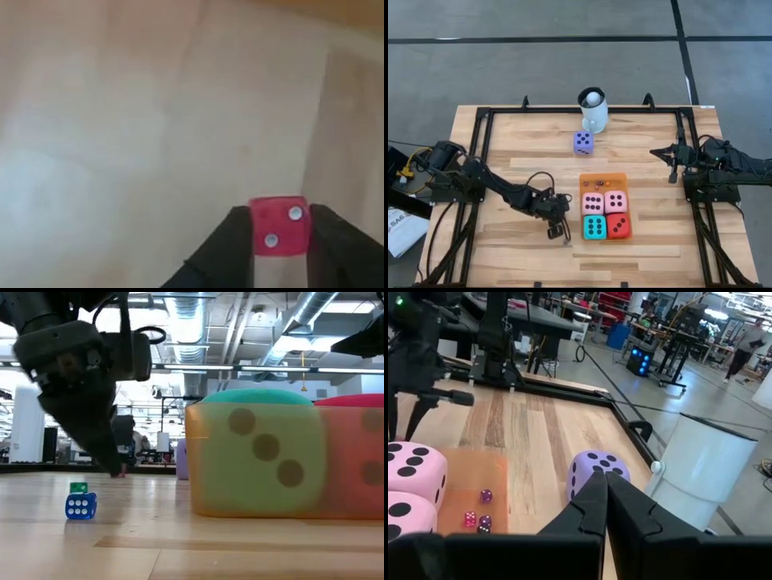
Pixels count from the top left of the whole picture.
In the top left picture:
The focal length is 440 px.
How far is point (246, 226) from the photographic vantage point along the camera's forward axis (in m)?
0.093

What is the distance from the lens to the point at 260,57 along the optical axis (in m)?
0.138

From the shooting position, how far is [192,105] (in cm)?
13.4

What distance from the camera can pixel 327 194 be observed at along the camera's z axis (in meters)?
0.132

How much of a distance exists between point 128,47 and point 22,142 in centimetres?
4.1

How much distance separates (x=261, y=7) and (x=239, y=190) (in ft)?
0.193

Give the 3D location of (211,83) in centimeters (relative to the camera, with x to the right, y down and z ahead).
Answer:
(0.6, -1.8, 13.6)

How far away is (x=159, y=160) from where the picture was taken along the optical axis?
0.131 m

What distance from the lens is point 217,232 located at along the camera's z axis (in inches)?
3.51

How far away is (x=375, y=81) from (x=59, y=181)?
0.102m

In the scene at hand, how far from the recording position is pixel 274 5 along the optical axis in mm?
140

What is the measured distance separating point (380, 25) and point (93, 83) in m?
0.090

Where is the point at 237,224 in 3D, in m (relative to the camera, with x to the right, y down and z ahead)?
(0.010, 0.017, 0.094)

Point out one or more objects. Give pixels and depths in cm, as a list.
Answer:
- small red die (278, 224): 10.0 cm

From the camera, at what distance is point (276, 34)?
0.139 m
